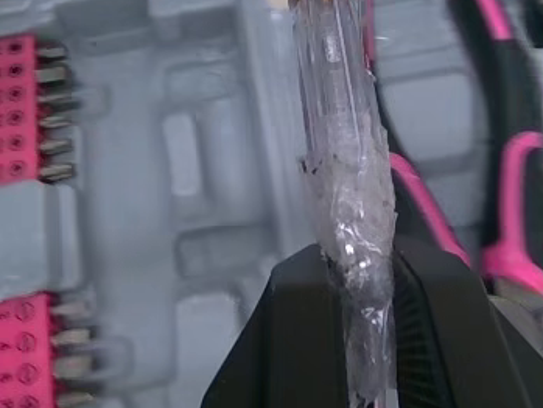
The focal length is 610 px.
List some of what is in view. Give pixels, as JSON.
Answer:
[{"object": "clear-handled screwdriver", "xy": [336, 91]}]

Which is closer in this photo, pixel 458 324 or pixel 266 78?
pixel 458 324

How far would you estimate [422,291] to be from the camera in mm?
75

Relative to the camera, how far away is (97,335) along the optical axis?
0.515 feet

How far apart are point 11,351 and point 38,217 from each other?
0.034 metres

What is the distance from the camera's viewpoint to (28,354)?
0.503 feet

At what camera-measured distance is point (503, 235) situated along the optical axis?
14.8 centimetres

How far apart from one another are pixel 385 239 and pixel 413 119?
8.7cm

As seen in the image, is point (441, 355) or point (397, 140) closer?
point (441, 355)

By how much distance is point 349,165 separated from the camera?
93 mm

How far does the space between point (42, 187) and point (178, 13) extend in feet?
0.204

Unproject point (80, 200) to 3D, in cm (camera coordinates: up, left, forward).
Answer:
(0.1, 5.1, 16.7)

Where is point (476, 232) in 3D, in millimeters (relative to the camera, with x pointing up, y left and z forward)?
(-7, -53, 156)

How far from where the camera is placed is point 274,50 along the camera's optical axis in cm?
17.0

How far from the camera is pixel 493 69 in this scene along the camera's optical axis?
0.166 meters

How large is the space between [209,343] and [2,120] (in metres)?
0.084

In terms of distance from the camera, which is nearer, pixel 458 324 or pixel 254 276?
pixel 458 324

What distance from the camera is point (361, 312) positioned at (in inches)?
3.35
